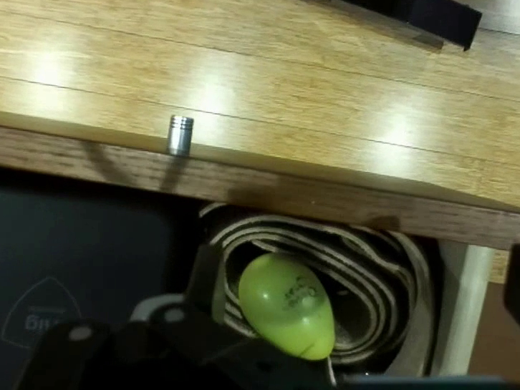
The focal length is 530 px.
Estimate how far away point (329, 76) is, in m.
1.17
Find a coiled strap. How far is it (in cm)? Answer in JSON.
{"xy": [385, 281], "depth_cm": 26.4}
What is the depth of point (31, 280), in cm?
22.7
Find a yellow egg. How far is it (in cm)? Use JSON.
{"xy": [286, 307], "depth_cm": 24.2}
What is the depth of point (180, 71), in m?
1.17
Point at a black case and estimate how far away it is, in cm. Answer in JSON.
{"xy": [41, 289], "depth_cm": 22.8}
